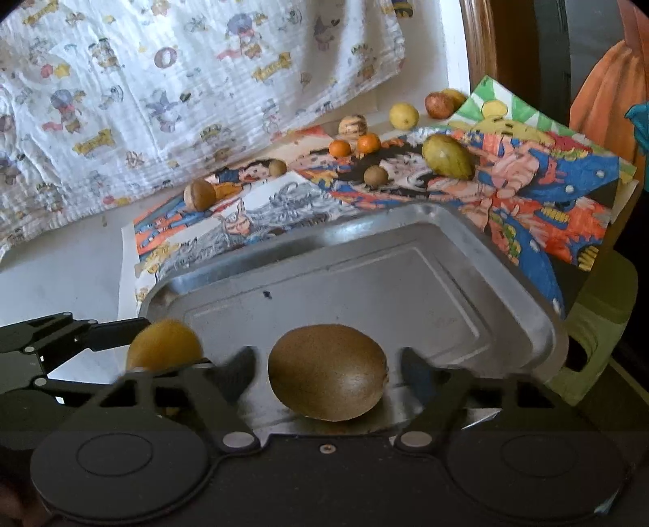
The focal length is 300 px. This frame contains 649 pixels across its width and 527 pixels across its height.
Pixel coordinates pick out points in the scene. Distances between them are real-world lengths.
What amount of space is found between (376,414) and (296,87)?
1.624ft

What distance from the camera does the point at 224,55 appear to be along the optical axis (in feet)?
1.16

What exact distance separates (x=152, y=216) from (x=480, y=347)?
489 millimetres

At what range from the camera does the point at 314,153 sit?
0.49 metres

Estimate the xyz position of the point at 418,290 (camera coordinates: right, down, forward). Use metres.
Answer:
(0.068, 0.008, 0.221)

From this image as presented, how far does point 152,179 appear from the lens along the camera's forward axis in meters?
0.42

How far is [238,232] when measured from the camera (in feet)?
1.11

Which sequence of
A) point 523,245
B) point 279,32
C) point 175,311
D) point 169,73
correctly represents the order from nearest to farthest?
point 523,245 < point 175,311 < point 169,73 < point 279,32

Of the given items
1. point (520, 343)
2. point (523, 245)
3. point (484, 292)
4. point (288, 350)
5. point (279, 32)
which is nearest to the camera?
point (288, 350)

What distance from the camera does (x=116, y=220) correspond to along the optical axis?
0.44 m

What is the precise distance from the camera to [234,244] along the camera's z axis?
1.036 ft

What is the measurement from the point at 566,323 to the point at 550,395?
14.6 cm

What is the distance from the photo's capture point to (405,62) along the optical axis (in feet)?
1.69

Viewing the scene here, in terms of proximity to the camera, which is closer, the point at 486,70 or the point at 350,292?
the point at 350,292

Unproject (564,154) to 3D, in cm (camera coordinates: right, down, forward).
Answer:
(30.3, -16.1, 27.4)

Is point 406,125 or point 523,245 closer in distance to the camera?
point 523,245

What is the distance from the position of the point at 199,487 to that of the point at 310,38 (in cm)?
56.7

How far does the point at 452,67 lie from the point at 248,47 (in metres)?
0.48

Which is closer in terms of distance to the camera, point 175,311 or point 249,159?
point 175,311

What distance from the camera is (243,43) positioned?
13.88 inches

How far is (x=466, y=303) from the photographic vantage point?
0.661ft

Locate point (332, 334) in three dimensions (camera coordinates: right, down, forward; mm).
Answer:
(2, 23, 124)

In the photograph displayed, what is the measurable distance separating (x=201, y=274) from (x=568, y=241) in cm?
35.5
